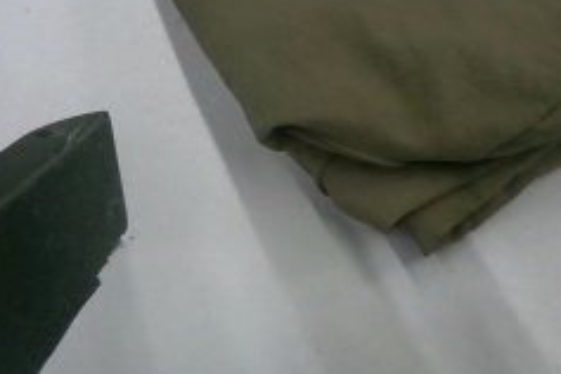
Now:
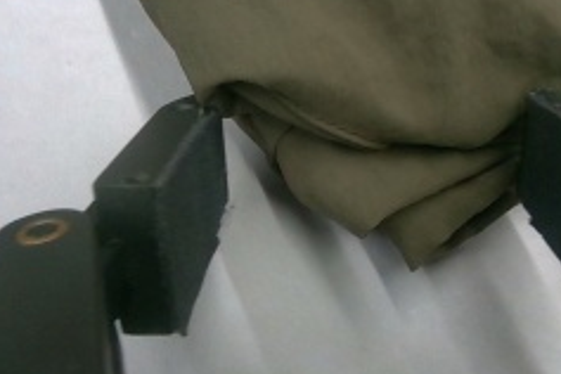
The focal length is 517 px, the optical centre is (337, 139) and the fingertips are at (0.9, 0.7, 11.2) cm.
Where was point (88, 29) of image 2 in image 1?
[180, 99]
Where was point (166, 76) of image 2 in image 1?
[237, 128]
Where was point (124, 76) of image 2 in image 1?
[207, 131]
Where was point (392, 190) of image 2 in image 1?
[405, 197]
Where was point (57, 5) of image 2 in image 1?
[157, 84]
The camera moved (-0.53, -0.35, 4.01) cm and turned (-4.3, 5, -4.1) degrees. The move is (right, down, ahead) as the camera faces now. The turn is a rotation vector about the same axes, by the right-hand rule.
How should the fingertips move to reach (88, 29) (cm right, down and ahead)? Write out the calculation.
Match in image 1: (180, 99)
Lens distortion: small
Without the rotation = (180, 99) rotated by (4.3, -5, 4.1) degrees = (132, 45)
Disparity in x = 132 − 88 = 44 px
Pixels from centre = 132 − 337 = -205 px
Depth = (focal length × move right − pixels from centre × move ahead) / disparity = (517 × (-0.53) − (-205) × 4.01) / 44 = (-274.01 − (-822.05)) / 44 = 548.04 / 44 = 12.5 cm
Right of the camera = (x − centre x) × depth / focal length = (88 − 337) × 12.5 / 517 = -6.0 cm
Down from the camera = (y − centre y) × depth / focal length = (29 − 139) × 12.5 / 517 = -2.7 cm
Offset = (right, down, depth) − fingertips = (-6.0, -2.7, 12.5) − (0.9, 0.7, 11.2) = (-6.9, -3.4, 1.3) cm
Would the fingertips close on that exact spot? no
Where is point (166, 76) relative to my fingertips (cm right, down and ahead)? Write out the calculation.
Match in image 1: (237, 128)
Lens distortion: small
Without the rotation = (237, 128) rotated by (4.3, -5, 4.1) degrees = (191, 79)
Disparity in x = 191 − 166 = 25 px
Pixels from centre = 191 − 337 = -146 px
Depth = (focal length × move right − pixels from centre × move ahead) / disparity = (517 × (-0.53) − (-146) × 4.01) / 25 = (-274.01 − (-585.46)) / 25 = 311.45 / 25 = 12.5 cm
Right of the camera = (x − centre x) × depth / focal length = (166 − 337) × 12.5 / 517 = -4.1 cm
Down from the camera = (y − centre y) × depth / focal length = (76 − 139) × 12.5 / 517 = -1.5 cm
Offset = (right, down, depth) − fingertips = (-4.1, -1.5, 12.5) − (0.9, 0.7, 11.2) = (-5.0, -2.2, 1.3) cm
Would the fingertips close on that exact spot? no
